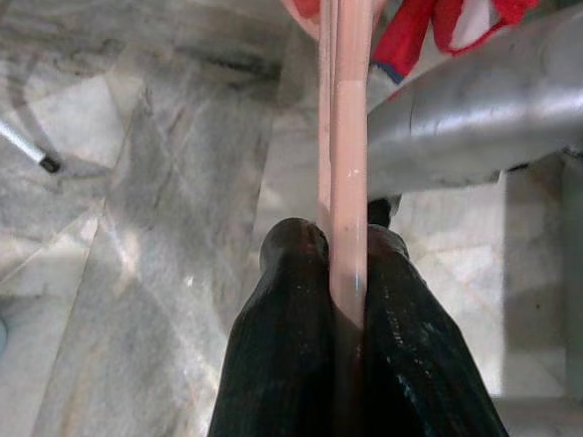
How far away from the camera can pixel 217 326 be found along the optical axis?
2.483 feet

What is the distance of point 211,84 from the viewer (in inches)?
36.09

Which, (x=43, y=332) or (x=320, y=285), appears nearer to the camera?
(x=320, y=285)

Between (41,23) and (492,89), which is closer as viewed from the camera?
(492,89)

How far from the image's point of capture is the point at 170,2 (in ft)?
3.193

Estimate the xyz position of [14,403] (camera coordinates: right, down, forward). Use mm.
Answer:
(-467, 313, 701)

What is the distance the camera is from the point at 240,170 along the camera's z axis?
86.0 cm

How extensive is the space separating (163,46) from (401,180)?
78.2cm

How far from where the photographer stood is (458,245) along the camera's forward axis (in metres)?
0.847

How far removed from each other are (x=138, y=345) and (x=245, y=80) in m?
0.598

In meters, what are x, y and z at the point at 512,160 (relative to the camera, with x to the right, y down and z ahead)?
(0.152, -0.040, 0.276)

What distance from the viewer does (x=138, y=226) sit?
80.4 cm

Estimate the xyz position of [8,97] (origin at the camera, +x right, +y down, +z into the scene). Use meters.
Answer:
(-0.595, -0.254, 0.867)

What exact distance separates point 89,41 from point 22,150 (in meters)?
0.307

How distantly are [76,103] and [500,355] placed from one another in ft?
3.317

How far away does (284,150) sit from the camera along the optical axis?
885 mm

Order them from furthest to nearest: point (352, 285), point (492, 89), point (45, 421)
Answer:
1. point (45, 421)
2. point (492, 89)
3. point (352, 285)

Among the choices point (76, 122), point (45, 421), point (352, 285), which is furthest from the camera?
point (76, 122)

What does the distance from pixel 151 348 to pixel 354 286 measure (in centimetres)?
75.4

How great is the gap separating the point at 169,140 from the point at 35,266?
0.350 m

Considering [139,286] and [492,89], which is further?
[139,286]

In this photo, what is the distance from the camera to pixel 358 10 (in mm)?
71

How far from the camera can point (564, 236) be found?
83.4cm
